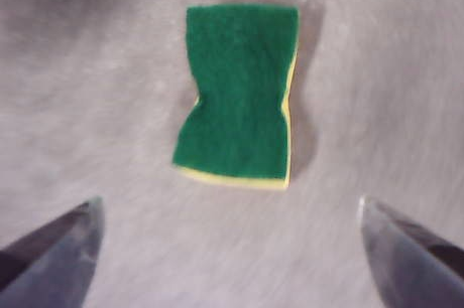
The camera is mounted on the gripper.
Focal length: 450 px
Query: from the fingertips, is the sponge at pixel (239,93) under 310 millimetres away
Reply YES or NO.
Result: YES
